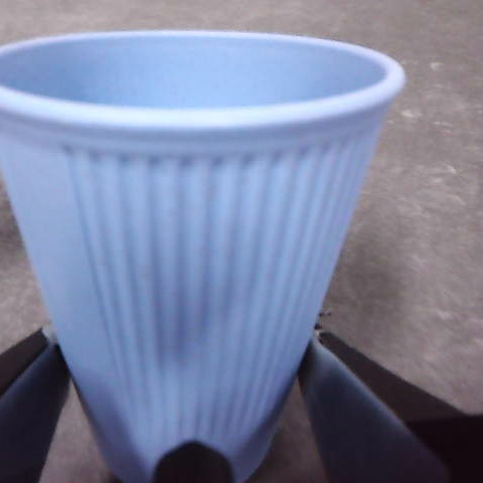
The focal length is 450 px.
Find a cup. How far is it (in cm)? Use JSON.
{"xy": [188, 231], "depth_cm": 6.5}
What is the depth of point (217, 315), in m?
0.076
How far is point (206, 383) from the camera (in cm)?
8.7
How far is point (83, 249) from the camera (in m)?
0.070
